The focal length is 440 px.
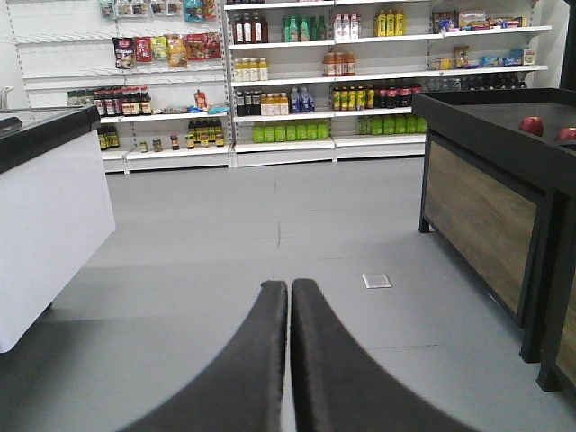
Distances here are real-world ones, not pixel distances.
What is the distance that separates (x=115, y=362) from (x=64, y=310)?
0.500m

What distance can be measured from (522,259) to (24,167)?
1.559 metres

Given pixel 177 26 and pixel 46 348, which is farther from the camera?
pixel 177 26

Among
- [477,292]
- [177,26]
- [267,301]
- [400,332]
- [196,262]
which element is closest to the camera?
[267,301]

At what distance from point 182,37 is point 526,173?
343.8 centimetres

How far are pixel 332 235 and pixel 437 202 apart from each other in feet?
2.005

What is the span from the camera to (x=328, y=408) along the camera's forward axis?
6.4 cm

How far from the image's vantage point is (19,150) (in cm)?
123.5

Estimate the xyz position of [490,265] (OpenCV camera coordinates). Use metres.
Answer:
(0.786, 0.248, 1.713)

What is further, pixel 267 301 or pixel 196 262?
pixel 196 262

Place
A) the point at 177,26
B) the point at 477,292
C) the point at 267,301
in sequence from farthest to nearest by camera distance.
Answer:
1. the point at 177,26
2. the point at 477,292
3. the point at 267,301

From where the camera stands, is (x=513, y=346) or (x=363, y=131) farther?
(x=363, y=131)

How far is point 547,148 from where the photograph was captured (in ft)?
3.883

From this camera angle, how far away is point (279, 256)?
7.617 feet

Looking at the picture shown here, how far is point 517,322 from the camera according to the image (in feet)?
5.043

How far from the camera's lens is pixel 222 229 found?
2695mm

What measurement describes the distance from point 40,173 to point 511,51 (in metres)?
4.168

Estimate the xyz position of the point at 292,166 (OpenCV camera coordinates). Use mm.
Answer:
(72, -315, 3989)

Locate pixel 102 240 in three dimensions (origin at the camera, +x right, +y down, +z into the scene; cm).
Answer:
(-71.6, 15.6, 176.5)

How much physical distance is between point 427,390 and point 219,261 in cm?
122.3

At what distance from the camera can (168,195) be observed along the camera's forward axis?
11.101ft

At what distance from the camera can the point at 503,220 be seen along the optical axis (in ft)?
5.225

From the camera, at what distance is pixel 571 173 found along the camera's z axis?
110.7cm
